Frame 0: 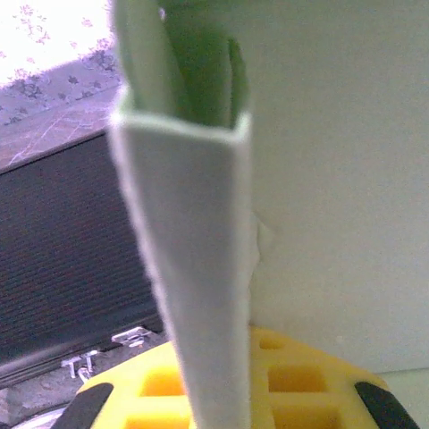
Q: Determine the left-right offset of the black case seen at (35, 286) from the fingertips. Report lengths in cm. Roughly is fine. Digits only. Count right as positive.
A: -16
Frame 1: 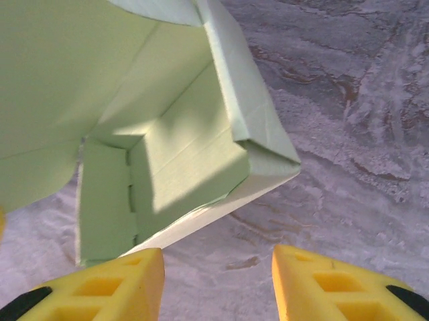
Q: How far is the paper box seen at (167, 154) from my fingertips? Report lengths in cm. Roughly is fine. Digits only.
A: 11
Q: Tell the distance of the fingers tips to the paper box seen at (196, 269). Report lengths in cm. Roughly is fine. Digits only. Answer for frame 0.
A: 6
